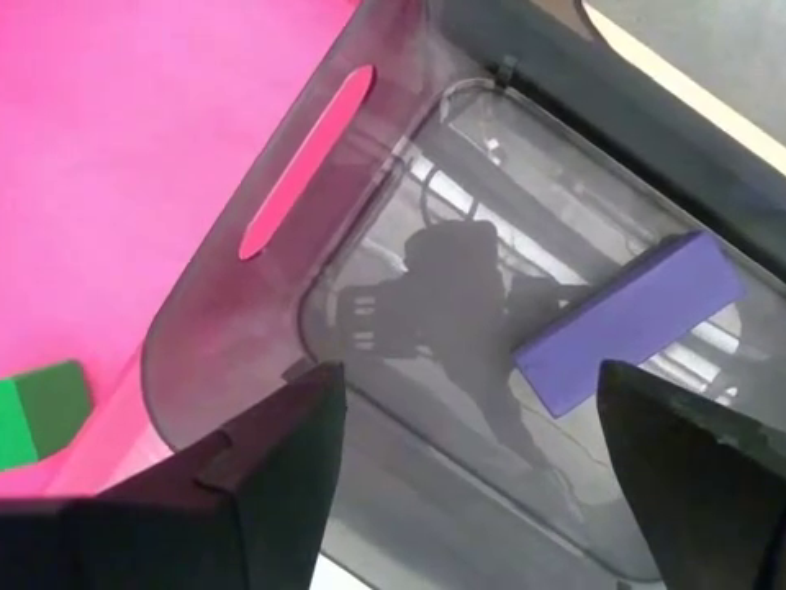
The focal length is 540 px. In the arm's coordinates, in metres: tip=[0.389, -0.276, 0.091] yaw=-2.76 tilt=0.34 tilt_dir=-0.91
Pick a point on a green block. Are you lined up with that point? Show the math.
Green block: at (10, 418)
Going straight down, the gripper lands at: (474, 339)
Gap right in the image ≈ -0.151 m
Gap up in the image ≈ -0.025 m
Image right, in the arm's axes = (cos(yaw), sin(yaw)) = (cos(-2.76), sin(-2.76)) = (-0.928, -0.372)
Image up, in the arm's axes = (-sin(yaw), cos(yaw)) = (0.372, -0.928)
Move = gap right × image right + gap up × image up = -0.151 × (-0.928, -0.372) + (-0.025) × (0.372, -0.928) = (0.131, 0.079) m
New position = tip + move = (0.389, -0.276) + (0.131, 0.079) = (0.520, -0.197) m
Distance to move = √(0.131² + 0.079²) = 0.153 m
Lined up (within 0.02 m)? 0.153 ≥ 0.02, so no
